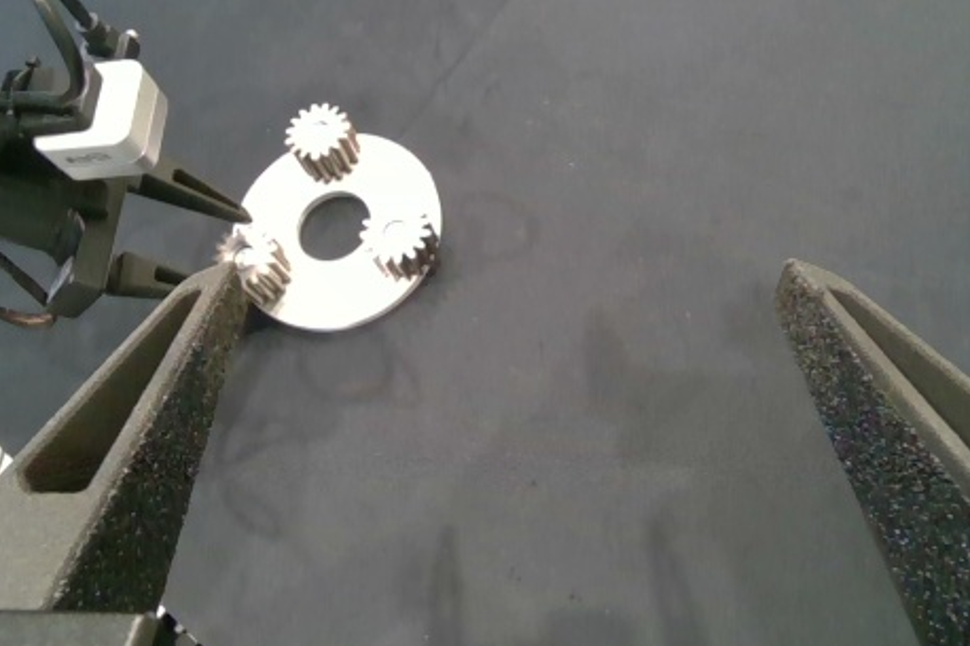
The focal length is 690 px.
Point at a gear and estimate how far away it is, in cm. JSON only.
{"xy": [320, 134], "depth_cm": 42.7}
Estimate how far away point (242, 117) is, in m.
0.496
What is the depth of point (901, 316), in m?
0.365
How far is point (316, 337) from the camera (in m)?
0.425
